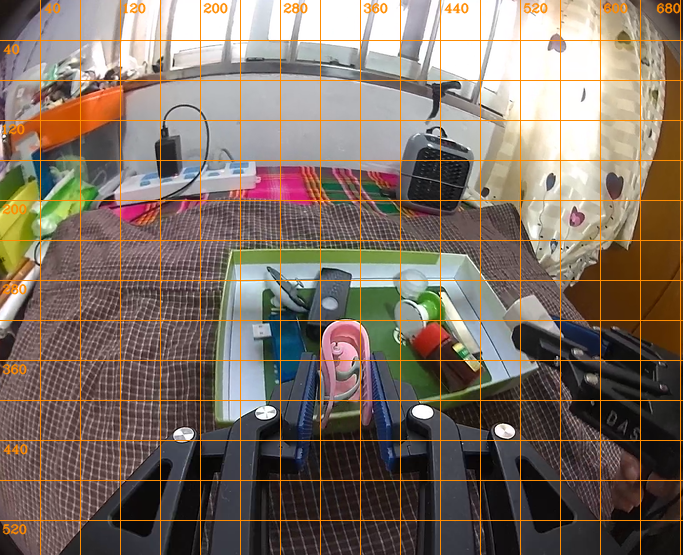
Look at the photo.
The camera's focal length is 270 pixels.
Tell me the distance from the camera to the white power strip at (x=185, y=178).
36.5 cm
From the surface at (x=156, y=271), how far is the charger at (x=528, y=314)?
30.6 cm
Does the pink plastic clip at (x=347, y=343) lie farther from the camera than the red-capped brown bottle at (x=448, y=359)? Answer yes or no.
no
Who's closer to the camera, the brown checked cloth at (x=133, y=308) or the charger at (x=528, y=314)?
the charger
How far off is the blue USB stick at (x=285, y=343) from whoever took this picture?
18.1 cm
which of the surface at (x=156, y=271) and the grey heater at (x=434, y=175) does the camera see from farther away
the grey heater at (x=434, y=175)
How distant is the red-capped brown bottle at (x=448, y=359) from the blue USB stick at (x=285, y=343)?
11.6 cm
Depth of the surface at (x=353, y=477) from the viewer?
13.7 cm
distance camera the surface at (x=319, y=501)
12.2 cm
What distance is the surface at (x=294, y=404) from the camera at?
7.8 cm
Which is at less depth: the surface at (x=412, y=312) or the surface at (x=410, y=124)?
the surface at (x=412, y=312)
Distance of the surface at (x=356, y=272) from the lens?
25.8 cm
